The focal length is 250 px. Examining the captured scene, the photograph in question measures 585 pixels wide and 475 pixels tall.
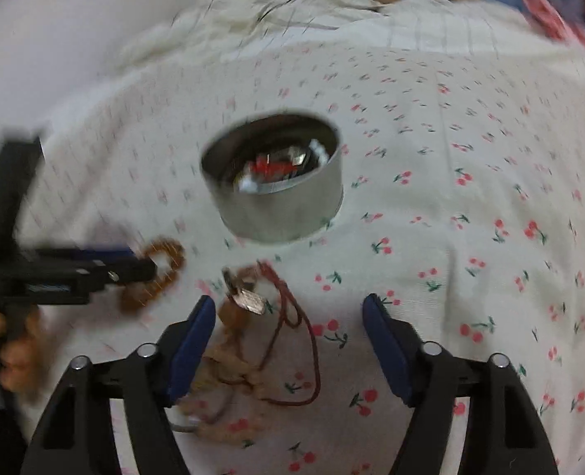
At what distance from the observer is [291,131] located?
0.193 metres

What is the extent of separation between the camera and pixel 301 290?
139mm

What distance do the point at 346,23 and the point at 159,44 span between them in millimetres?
491

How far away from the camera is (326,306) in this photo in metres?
0.131

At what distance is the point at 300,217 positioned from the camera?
0.512 ft

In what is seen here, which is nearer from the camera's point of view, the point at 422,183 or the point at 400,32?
the point at 422,183

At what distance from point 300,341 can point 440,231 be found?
0.336ft

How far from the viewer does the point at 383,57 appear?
0.964ft

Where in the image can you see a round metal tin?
[275,182]

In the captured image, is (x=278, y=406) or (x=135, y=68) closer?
(x=278, y=406)

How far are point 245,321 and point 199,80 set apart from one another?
52.8 cm

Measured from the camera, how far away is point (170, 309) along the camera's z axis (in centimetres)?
15.7

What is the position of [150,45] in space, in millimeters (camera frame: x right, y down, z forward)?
(-380, -518, 456)

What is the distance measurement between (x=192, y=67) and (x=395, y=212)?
608 mm

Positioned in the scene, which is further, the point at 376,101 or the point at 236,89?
the point at 236,89

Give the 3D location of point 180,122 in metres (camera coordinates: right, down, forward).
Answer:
(-0.155, -0.159, 0.302)

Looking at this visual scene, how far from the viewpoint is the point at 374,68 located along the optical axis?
27.8cm

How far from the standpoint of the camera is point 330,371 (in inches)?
4.44

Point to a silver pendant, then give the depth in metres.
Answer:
(248,299), 0.138 metres
